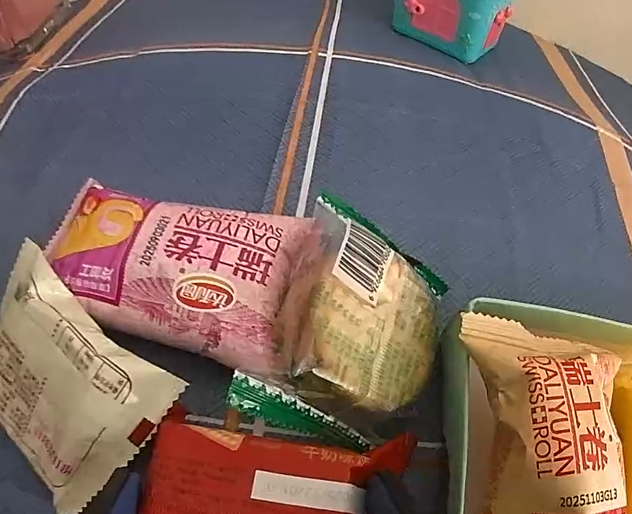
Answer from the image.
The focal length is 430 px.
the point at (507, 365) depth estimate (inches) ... 4
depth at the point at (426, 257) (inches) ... 7
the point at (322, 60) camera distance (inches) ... 10
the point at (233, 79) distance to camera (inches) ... 9
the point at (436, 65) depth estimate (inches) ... 11
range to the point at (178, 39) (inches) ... 11
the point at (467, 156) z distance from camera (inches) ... 9
